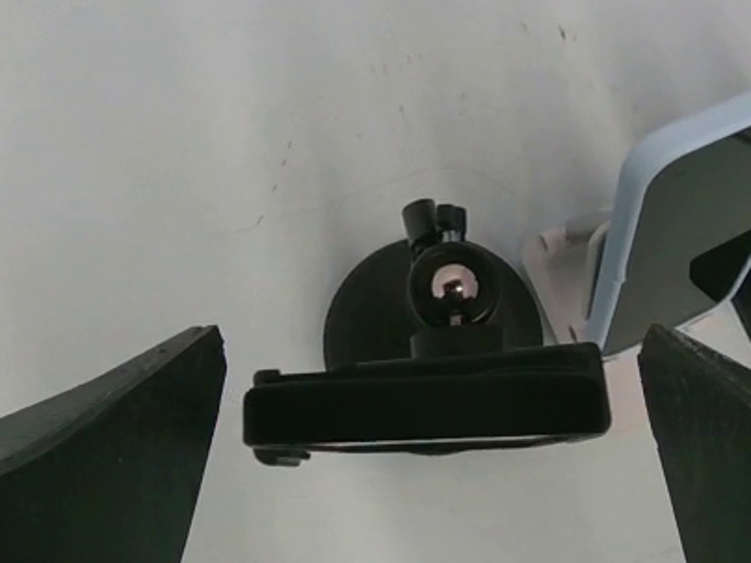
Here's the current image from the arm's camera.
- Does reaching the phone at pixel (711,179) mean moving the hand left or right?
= right
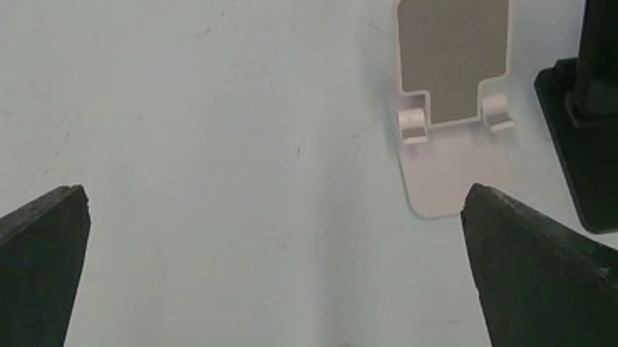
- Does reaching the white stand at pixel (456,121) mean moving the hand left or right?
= right
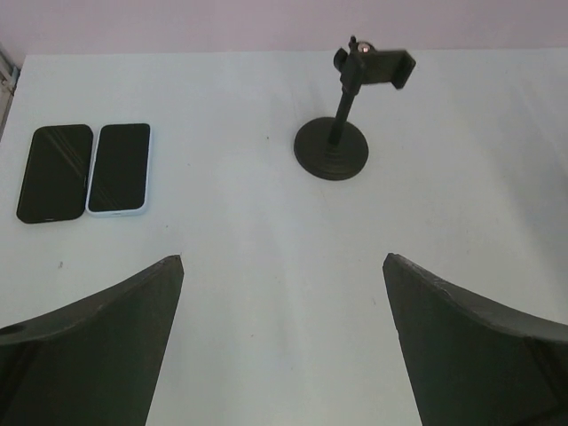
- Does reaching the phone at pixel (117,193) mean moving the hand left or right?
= left
